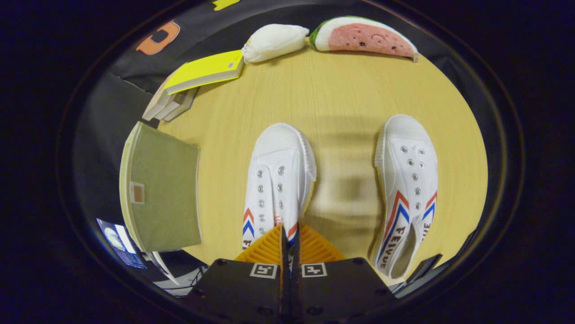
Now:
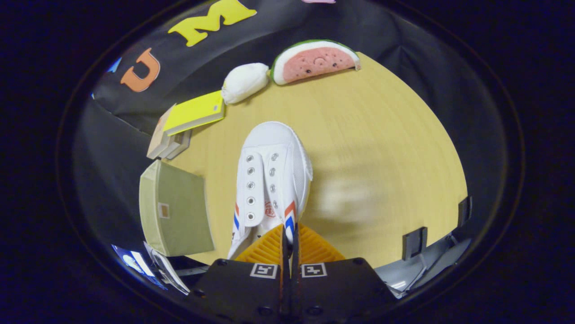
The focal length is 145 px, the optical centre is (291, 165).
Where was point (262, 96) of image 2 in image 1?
[294, 59]
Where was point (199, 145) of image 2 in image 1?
[201, 107]
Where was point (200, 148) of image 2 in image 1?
[202, 111]
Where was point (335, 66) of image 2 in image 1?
[393, 49]
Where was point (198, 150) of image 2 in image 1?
[199, 114]
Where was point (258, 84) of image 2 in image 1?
[293, 45]
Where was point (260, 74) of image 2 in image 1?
[298, 33]
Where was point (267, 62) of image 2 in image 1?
[308, 26]
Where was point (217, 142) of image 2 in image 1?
[224, 106]
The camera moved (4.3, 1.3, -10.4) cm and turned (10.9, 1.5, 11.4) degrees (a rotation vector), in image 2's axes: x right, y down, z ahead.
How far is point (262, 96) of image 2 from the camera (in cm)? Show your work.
In image 1: (294, 59)
Lens distortion: too large to triangulate
Depth: about 43.3 cm
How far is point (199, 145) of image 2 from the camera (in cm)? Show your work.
In image 1: (201, 107)
Lens distortion: too large to triangulate
Depth: about 46.6 cm
